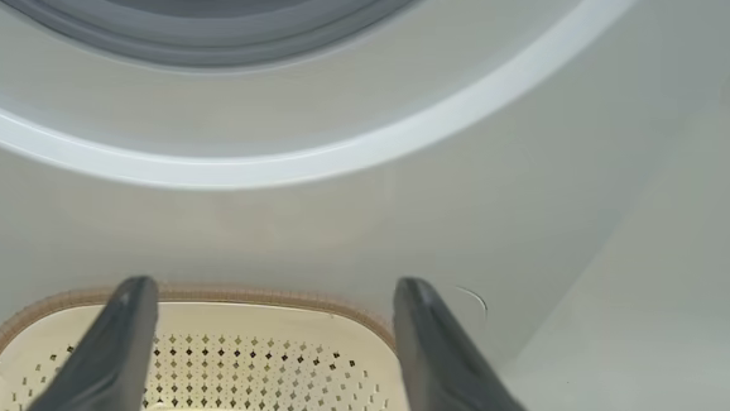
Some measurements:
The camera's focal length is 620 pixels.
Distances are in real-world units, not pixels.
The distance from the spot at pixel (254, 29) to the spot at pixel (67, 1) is 9.6 cm.
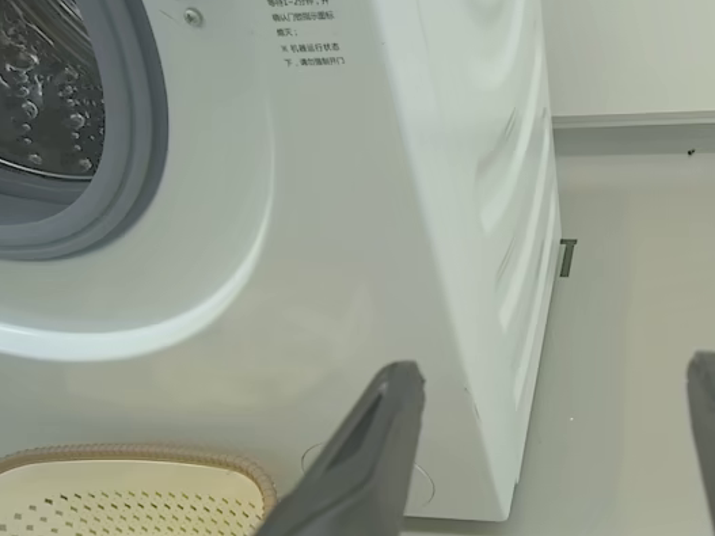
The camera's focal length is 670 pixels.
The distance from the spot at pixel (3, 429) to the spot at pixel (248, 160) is 40.6 cm.
